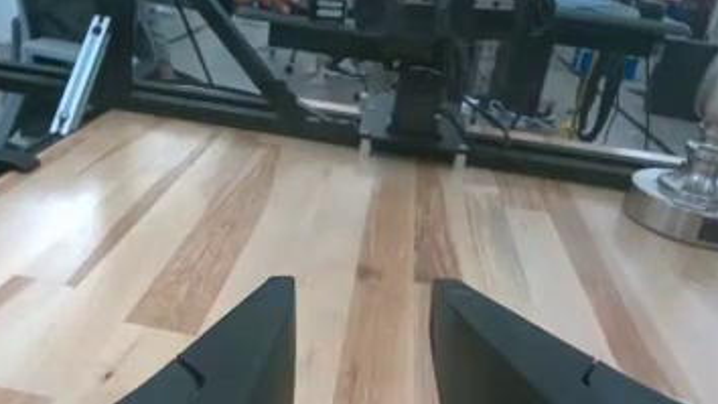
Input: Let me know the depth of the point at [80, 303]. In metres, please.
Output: Around 0.401 m.
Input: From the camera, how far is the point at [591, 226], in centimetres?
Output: The point at [591, 226] sits about 65.1 cm away.
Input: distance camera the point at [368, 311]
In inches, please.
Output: That's 17.6 in.
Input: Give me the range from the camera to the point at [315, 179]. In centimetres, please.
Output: It's 64.9 cm away.
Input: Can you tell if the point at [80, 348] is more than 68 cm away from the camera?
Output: no
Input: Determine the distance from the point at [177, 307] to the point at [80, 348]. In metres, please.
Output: That's roughly 0.068 m.
